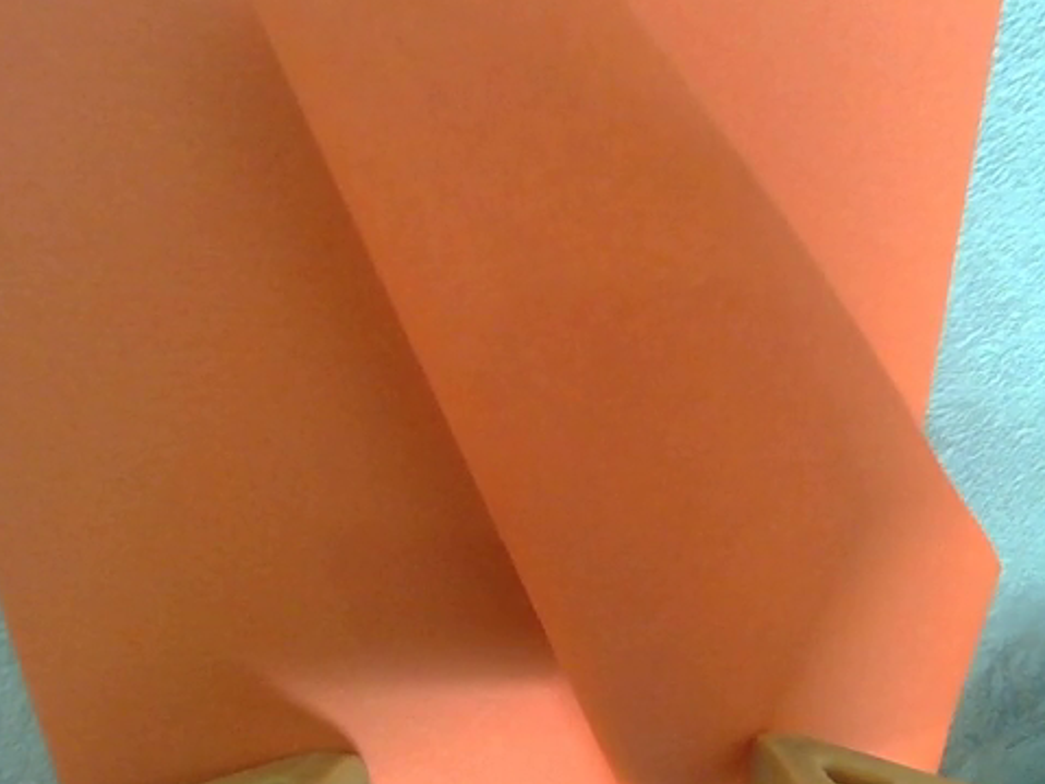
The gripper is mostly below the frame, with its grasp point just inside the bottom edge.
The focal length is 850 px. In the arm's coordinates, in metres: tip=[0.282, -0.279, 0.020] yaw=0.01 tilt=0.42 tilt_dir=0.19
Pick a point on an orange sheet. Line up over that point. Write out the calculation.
Orange sheet: pixel (247, 560)
Where the gripper would land: (533, 760)
Gap right in the picture ≈ -0.027 m
Gap up in the picture ≈ 0.030 m
Picture right, in the arm's axes = (cos(yaw), sin(yaw)) = (cos(0.01), sin(0.01)) = (1.000, 0.010)
Picture up, in the arm's axes = (-sin(yaw), cos(yaw)) = (-0.010, 1.000)
Move = gap right × picture right + gap up × picture up = -0.027 × (1.000, 0.010) + 0.030 × (-0.010, 1.000) = (-0.027, 0.030) m
Target = tip + move = (0.282, -0.279) + (-0.027, 0.030) = (0.255, -0.249) m
Distance to move = √((-0.027)² + 0.030²) = 0.040 m
Lined up already (within 0.02 m)? 0.040 ≥ 0.02, so no
